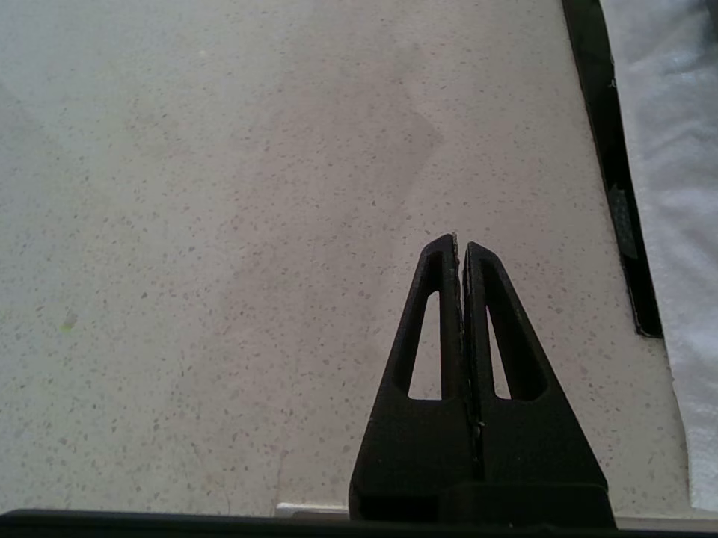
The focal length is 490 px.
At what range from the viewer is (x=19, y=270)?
0.390 m

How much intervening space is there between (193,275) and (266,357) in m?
0.090

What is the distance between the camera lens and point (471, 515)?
0.062m

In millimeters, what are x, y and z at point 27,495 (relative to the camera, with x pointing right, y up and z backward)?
(-192, -132, -299)

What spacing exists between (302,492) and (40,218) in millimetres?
311

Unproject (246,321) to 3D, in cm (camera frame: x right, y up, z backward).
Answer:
(-7.6, -3.6, -34.0)

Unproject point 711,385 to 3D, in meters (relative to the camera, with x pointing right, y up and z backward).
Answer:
(0.214, -0.071, -0.272)

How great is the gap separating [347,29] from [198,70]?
0.516 ft

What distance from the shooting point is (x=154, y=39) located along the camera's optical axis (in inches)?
21.18

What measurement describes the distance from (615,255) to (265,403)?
0.259 metres

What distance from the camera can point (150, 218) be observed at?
0.400 meters

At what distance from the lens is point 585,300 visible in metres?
0.315

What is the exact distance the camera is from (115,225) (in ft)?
1.315

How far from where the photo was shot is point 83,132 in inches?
18.37

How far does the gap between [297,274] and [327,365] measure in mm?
74

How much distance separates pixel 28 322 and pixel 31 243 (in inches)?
2.90

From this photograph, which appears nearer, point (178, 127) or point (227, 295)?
point (227, 295)

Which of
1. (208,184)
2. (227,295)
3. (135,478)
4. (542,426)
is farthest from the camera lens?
(208,184)

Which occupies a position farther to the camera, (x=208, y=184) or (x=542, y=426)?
(x=208, y=184)

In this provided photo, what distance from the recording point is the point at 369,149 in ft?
1.362

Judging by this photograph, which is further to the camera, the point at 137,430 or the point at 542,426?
the point at 137,430

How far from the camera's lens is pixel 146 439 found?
1.005ft

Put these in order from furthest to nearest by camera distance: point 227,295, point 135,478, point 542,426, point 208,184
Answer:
point 208,184
point 227,295
point 135,478
point 542,426
